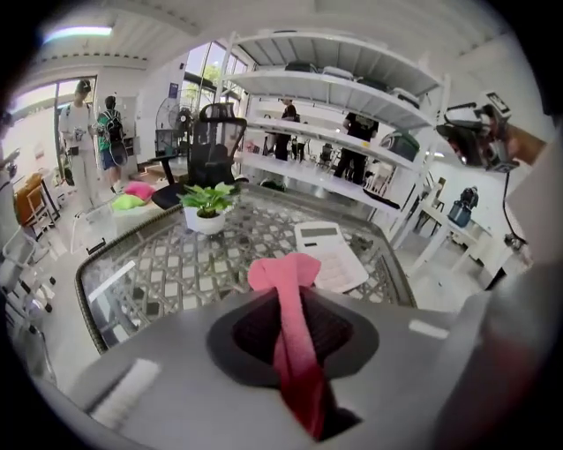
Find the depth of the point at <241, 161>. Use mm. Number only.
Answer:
1159
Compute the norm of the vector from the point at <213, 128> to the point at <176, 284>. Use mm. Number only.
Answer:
1235
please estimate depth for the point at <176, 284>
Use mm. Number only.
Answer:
165
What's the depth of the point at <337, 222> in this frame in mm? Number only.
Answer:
443
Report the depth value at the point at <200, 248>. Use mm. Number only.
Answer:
239
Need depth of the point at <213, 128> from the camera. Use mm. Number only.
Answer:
898
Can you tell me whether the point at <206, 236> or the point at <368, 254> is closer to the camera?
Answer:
point at <206, 236>
